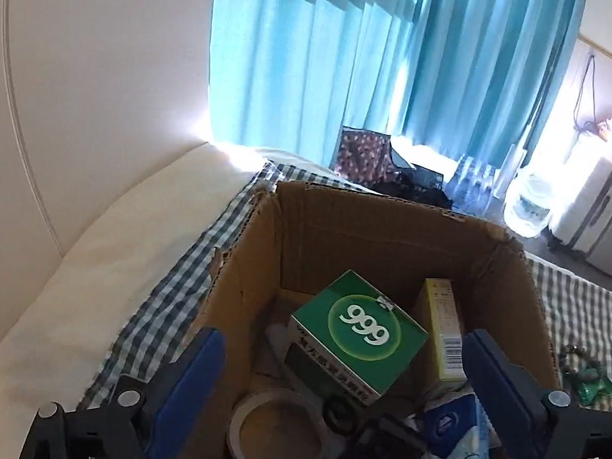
the cardboard box at [354, 342] breadth	88 millimetres.
